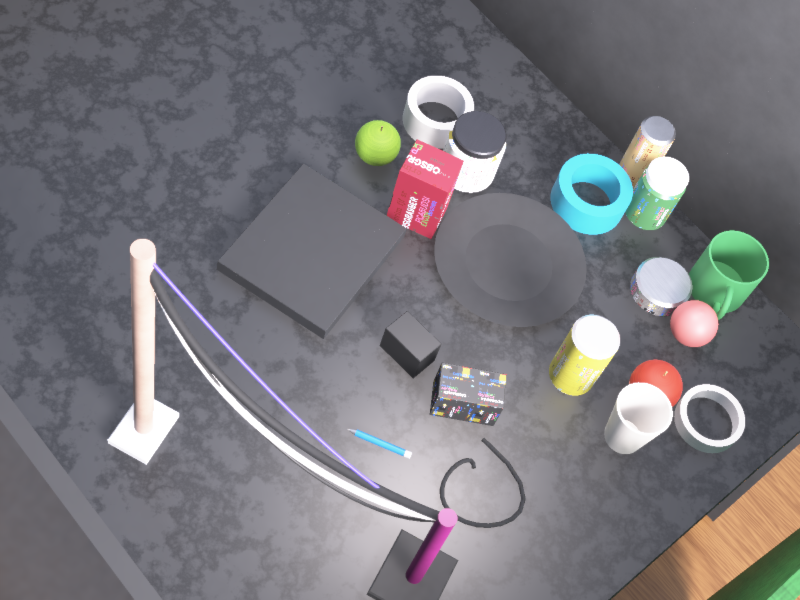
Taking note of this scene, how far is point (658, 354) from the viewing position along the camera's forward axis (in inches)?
72.87

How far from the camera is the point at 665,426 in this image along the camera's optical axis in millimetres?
1691

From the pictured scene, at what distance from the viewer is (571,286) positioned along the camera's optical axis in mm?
1867

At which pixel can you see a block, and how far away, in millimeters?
(410, 344), 1730 millimeters

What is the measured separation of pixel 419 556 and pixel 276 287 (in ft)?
1.452

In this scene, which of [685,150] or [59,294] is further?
[685,150]

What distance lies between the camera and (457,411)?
1.724 metres

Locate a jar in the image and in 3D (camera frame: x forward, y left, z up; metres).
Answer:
[657, 193], at (1.876, -0.373, 0.154)

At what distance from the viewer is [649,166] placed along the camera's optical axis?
1.878m

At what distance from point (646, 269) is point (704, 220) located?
0.440 metres

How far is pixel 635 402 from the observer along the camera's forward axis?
5.741ft

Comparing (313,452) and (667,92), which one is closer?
(313,452)

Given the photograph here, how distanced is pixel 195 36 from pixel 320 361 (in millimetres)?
581

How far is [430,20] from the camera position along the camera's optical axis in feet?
6.848

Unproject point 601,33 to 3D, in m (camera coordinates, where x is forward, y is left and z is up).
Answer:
(2.224, -0.346, 0.458)

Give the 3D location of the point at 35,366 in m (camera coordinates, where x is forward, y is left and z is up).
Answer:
(1.681, 0.474, -0.086)

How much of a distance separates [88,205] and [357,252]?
38.2 cm

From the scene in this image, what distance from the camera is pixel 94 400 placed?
5.487ft

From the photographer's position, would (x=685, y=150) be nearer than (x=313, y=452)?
No
